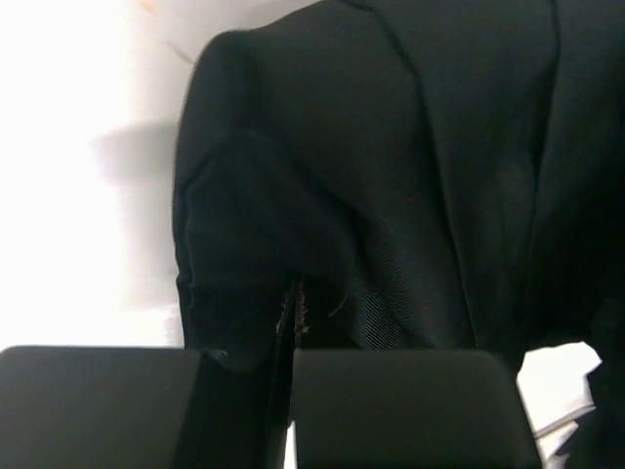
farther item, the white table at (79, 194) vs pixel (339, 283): pixel (339, 283)
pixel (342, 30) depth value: 11 cm
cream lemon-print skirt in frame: 0
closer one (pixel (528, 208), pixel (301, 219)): pixel (301, 219)
